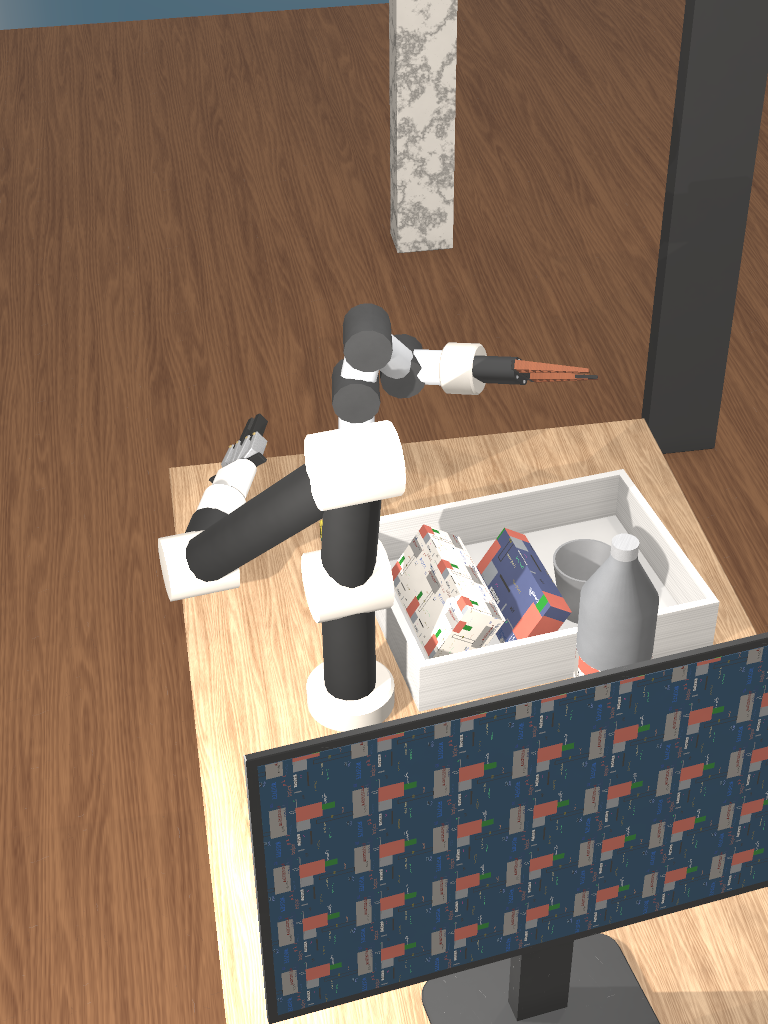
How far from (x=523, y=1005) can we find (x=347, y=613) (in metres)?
0.488

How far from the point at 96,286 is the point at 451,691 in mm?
2749

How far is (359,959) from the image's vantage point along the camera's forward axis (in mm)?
1473

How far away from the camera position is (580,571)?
214.7 cm

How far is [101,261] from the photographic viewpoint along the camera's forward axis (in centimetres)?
456.9

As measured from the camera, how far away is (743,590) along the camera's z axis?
340.8 centimetres

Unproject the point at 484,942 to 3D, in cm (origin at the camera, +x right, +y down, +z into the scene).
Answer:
(9.5, 40.6, 151.8)

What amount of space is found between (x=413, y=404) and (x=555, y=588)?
1964 millimetres

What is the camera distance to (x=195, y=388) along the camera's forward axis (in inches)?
159.24

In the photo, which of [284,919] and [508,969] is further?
[508,969]

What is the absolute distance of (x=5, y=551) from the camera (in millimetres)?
3536

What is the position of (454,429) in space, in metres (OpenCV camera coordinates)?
(0.170, -0.199, 3.891)

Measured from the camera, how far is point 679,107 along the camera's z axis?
328.6 cm

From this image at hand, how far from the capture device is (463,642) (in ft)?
6.608

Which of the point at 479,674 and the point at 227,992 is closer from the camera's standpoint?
the point at 227,992

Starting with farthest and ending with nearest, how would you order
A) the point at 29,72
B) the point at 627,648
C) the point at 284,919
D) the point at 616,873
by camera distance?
the point at 29,72, the point at 627,648, the point at 616,873, the point at 284,919

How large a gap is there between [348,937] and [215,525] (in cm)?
66.9
